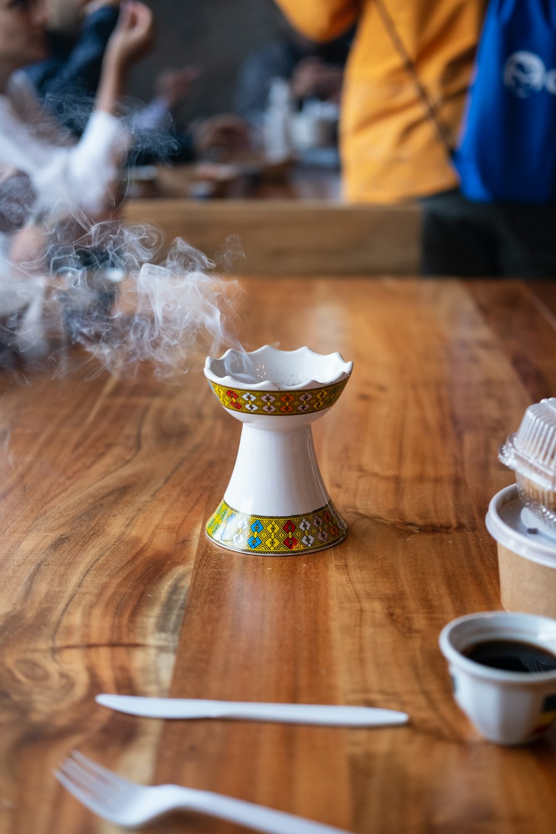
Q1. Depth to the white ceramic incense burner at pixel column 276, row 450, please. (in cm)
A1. 87.0

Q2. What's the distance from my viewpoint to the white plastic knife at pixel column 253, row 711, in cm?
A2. 70.4

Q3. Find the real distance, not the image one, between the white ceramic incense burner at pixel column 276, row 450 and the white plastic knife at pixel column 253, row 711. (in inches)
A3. 8.5

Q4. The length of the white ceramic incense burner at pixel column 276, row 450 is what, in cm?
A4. 13.7

